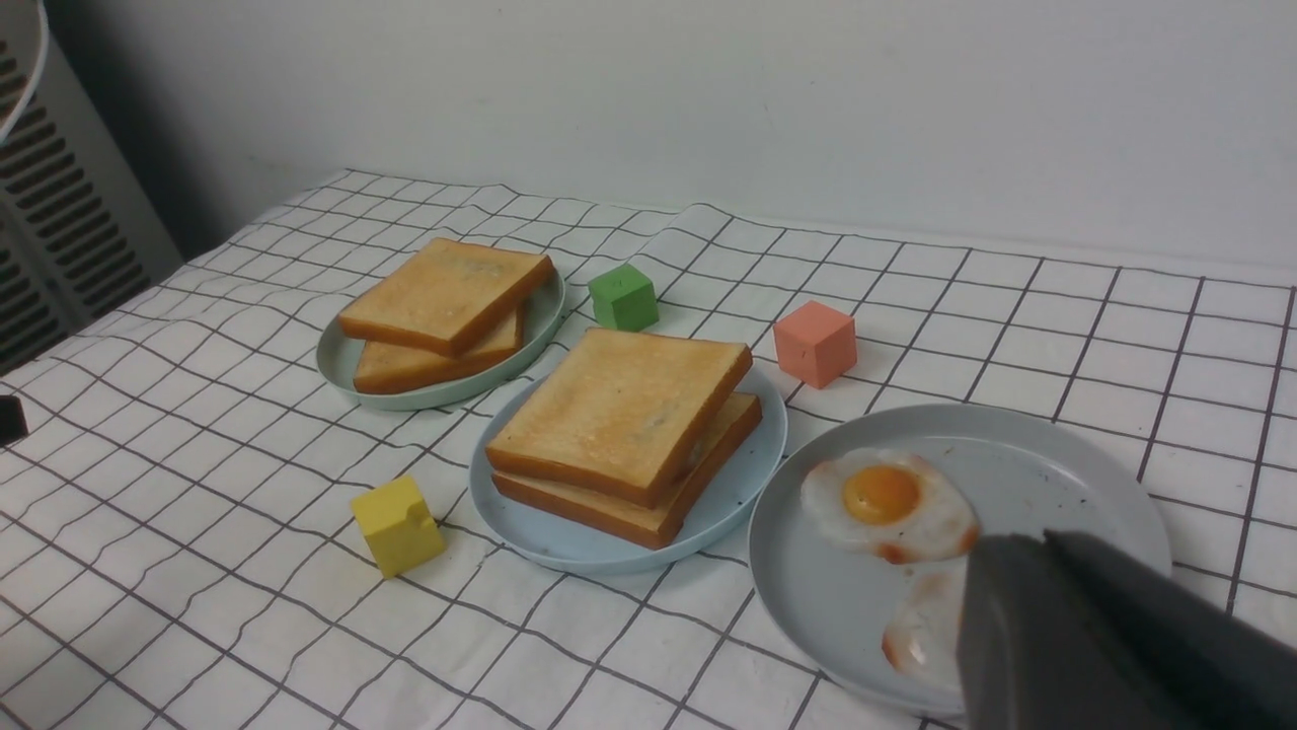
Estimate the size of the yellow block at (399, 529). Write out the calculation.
Physical size ≈ 4.8 cm
Endpoints: (379, 487), (416, 565)
Size in pixels = √((416 - 379)² + (565 - 487)²) = 86 px
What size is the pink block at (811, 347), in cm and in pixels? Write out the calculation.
Physical size ≈ 5.6 cm
Endpoints: (780, 368), (853, 320)
Size in pixels = √((853 - 780)² + (368 - 320)²) = 87 px
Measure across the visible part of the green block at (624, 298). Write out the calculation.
Physical size ≈ 4.3 cm
Endpoints: (594, 306), (653, 292)
Size in pixels = √((653 - 594)² + (306 - 292)²) = 61 px
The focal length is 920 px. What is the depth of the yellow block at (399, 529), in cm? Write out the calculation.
Depth = focal length × physical size / size in pixels = 920 × 4.8 / 86 = 51.3 cm
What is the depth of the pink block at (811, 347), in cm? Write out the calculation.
Depth = focal length × physical size / size in pixels = 920 × 5.6 / 87 = 59.2 cm
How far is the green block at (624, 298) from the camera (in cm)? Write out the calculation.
Depth = focal length × physical size / size in pixels = 920 × 4.3 / 61 = 64.9 cm
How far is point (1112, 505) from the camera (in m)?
0.445
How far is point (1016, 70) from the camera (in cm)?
57.9
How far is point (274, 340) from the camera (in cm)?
76.1
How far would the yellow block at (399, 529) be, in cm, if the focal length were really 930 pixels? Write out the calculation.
Depth = focal length × physical size / size in pixels = 930 × 4.8 / 86 = 51.9 cm
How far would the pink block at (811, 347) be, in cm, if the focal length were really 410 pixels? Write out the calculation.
Depth = focal length × physical size / size in pixels = 410 × 5.6 / 87 = 26.4 cm
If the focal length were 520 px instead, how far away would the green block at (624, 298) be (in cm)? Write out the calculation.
Depth = focal length × physical size / size in pixels = 520 × 4.3 / 61 = 36.7 cm
